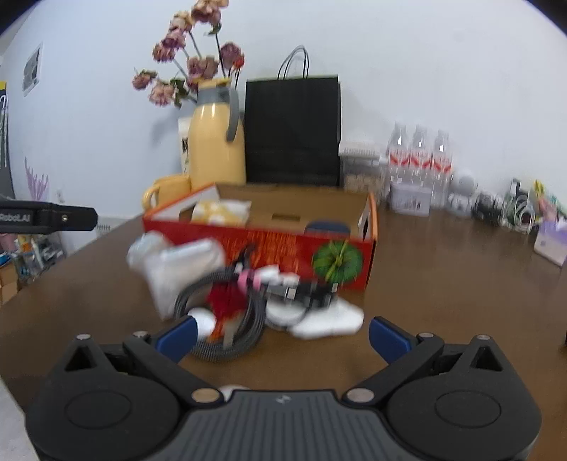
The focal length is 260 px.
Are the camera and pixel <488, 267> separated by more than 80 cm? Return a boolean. false
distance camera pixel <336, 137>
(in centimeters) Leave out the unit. 58.3
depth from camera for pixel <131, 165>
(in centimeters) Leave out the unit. 92.9
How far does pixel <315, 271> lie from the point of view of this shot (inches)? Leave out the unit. 12.1
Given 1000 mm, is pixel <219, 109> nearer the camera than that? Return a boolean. true
